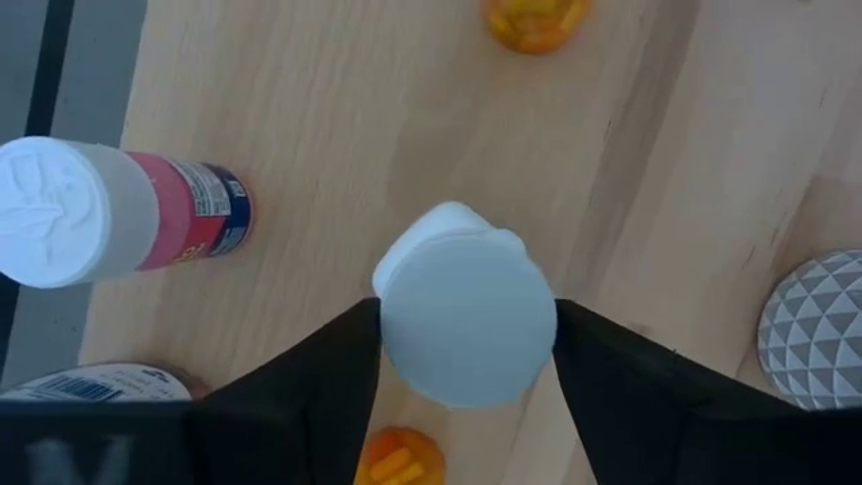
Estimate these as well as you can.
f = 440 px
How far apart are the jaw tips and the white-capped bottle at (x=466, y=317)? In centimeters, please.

1.6 cm.

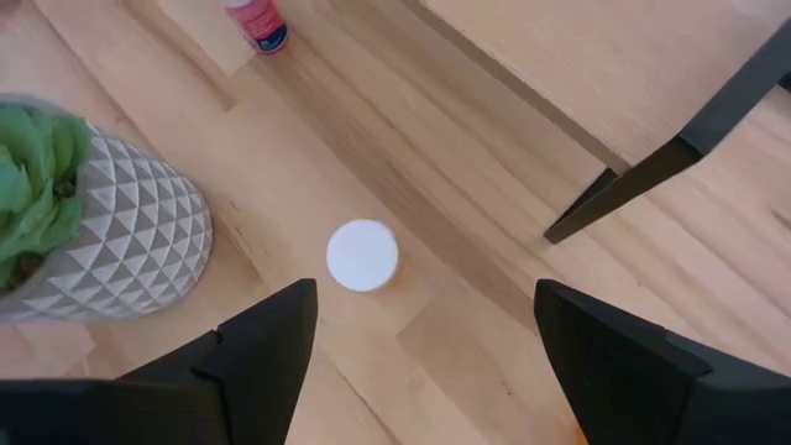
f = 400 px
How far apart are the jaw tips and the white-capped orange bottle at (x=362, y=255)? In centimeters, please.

14.2 cm.

